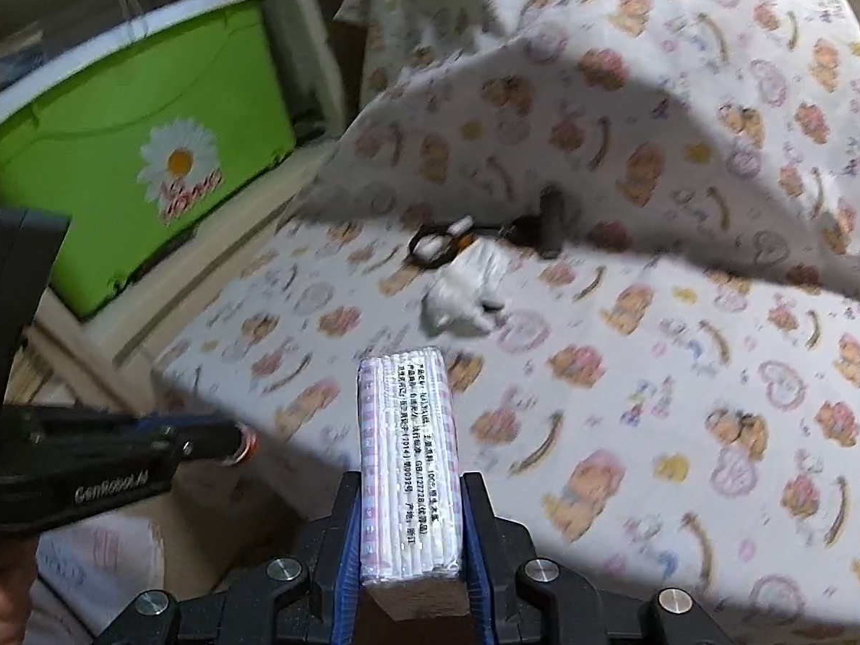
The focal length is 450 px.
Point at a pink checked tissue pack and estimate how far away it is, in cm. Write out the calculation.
Location: (407, 454)
Endpoints: (361, 486), (459, 481)
Size in pixels = sqrt((459 - 361)^2 + (486 - 481)^2) = 98 px
Actual size: about 2.5 cm
Distance from the camera = focal length * actual size / size in pixels = 450 * 2.5 / 98 = 11.5 cm
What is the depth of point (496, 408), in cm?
23.4
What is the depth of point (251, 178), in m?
0.553
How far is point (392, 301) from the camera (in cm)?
32.0
